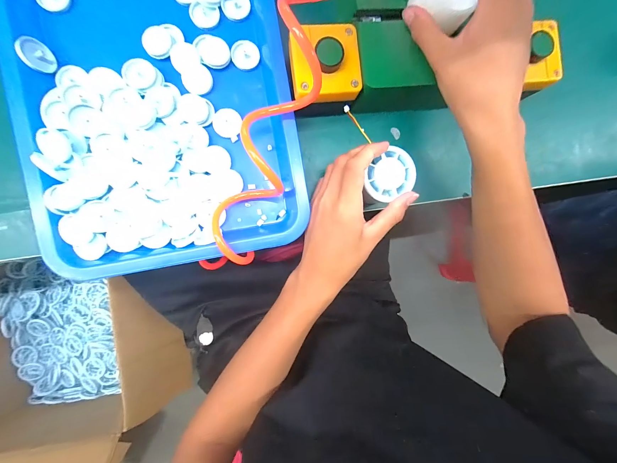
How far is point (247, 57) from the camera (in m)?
0.307
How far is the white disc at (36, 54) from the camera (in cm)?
27.2
